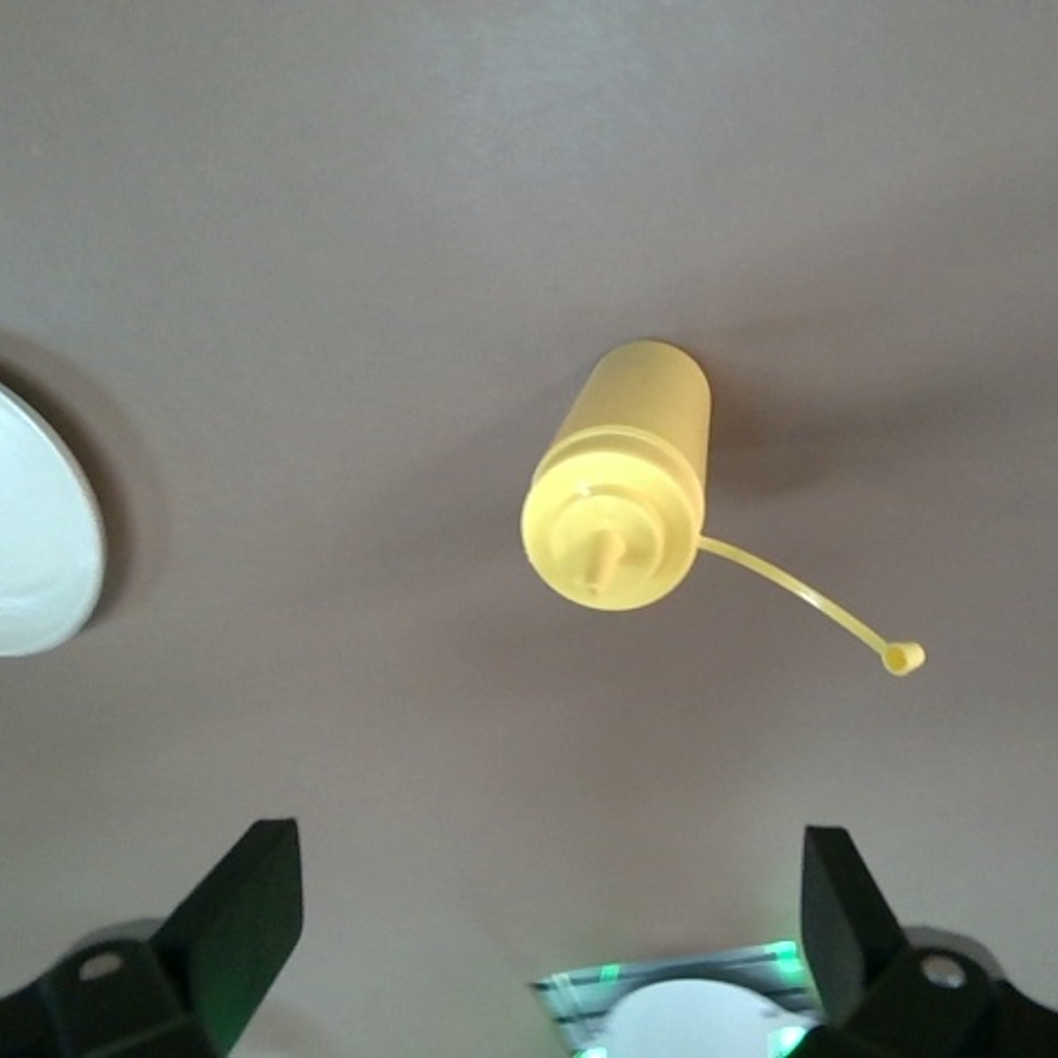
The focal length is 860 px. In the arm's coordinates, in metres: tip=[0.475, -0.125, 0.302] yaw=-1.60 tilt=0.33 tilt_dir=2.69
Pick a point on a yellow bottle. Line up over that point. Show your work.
Yellow bottle: pixel (613, 512)
Going straight down, the gripper lands at: (634, 550)
Offset right in the image ≈ -0.007 m
Offset up in the image ≈ 0.013 m
Image right, in the arm's axes = (cos(yaw), sin(yaw)) = (cos(-1.60), sin(-1.60)) = (-0.029, -1.000)
Image up, in the arm's axes = (-sin(yaw), cos(yaw)) = (1.000, -0.029)
Move = offset right × image right + offset up × image up = -0.007 × (-0.029, -1.000) + 0.013 × (1.000, -0.029) = (0.013, 0.007) m
New position = tip + move = (0.475, -0.125) + (0.013, 0.007) = (0.488, -0.118) m
Length of the move = √(0.013² + 0.007²) = 0.015 m
Lined up before moving (within 0.02 m)? 0.015 < 0.02, so yes
